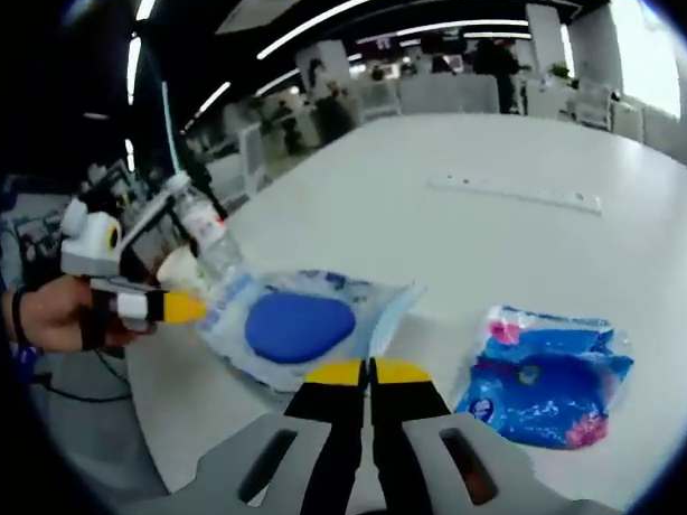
What depth does the camera see the white strip at column 517, row 194 at?
(A) 0.263 meters (B) 0.126 meters (C) 0.029 meters (D) 0.061 meters

A

How far into the scene is the small blue wrapper at column 545, row 375, counting from the camera?
(A) 0.212 meters (B) 0.100 meters

B

Depth of the point at column 201, row 249 from the viewer?
(A) 0.179 meters (B) 0.104 meters (C) 0.538 meters (D) 0.311 meters

D

